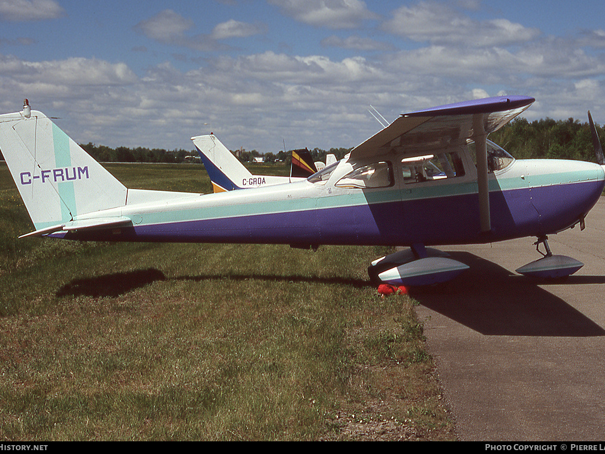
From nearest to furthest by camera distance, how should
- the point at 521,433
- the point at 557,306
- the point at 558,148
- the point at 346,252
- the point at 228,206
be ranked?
the point at 521,433 < the point at 557,306 < the point at 228,206 < the point at 346,252 < the point at 558,148

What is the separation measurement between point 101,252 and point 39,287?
486cm

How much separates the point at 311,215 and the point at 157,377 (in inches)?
160

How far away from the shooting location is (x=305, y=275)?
10.1m

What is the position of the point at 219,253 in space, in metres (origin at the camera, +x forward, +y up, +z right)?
(13.53, -0.70, -2.21)

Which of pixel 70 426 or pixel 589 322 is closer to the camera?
pixel 70 426

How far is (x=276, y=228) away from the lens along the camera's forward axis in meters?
8.66

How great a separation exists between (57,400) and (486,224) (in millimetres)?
6395

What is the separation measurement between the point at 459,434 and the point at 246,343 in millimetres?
3005

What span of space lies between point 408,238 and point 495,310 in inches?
71.8

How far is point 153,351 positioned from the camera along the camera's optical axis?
608cm

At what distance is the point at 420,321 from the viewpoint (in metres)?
6.92

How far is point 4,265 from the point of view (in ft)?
41.4

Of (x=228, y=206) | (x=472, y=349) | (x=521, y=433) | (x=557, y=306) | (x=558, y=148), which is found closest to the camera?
(x=521, y=433)

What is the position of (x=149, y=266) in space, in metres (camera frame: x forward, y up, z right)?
(11.68, -0.91, -3.51)

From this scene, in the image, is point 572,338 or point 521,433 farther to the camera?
point 572,338

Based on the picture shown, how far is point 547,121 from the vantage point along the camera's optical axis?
72.3 meters

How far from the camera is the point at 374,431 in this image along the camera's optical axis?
403 cm

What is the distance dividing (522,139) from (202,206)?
6312 centimetres

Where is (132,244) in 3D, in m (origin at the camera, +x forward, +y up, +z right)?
(16.65, -0.56, -5.54)

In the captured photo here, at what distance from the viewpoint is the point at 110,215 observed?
29.7 ft

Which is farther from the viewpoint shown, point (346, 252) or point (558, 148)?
point (558, 148)

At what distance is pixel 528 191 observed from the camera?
8.20 metres
